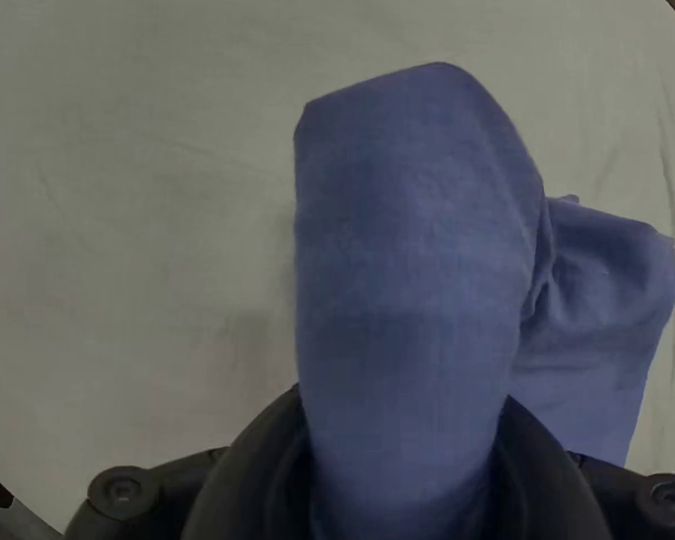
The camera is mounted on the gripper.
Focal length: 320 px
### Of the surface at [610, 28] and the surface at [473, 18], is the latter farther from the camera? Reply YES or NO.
NO

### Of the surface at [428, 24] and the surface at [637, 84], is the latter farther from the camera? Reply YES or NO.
YES

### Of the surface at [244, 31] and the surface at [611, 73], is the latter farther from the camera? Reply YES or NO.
YES

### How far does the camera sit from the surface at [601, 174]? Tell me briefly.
Roughly 18.5 cm from the viewpoint.

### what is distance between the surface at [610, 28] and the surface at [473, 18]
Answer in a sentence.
It's about 27.4 cm.

